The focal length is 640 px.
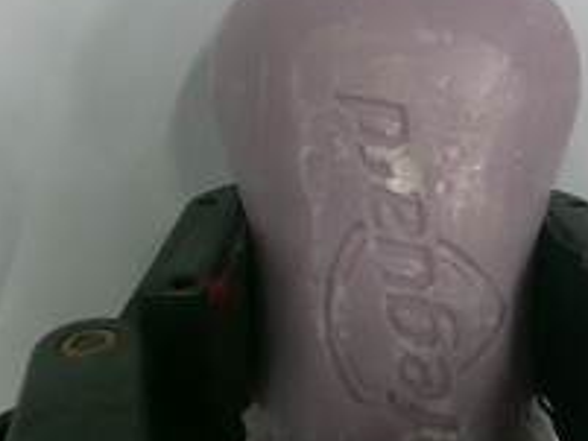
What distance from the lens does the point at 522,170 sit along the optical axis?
78mm

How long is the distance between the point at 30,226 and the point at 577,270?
0.089 metres

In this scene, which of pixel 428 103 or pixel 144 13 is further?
pixel 144 13

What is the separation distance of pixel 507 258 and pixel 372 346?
0.020 meters

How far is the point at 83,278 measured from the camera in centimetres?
11.4

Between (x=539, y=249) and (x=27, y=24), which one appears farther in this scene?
(x=27, y=24)

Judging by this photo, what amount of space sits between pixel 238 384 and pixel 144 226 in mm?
40

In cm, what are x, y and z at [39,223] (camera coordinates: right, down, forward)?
(-4.5, 0.1, 11.3)

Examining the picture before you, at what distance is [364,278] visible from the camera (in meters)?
0.078

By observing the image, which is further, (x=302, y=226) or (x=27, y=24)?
(x=27, y=24)

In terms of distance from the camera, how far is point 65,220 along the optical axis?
0.371 feet

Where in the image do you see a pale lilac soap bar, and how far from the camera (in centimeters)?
(393, 261), 7.7 centimeters

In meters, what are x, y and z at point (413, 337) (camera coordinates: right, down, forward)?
(0.015, 0.015, 0.079)

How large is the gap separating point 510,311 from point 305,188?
3.1 cm

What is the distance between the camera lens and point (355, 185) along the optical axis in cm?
7.7

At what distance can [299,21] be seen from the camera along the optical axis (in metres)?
0.078

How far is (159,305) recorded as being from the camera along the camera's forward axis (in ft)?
0.236

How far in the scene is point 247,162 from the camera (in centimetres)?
8.4
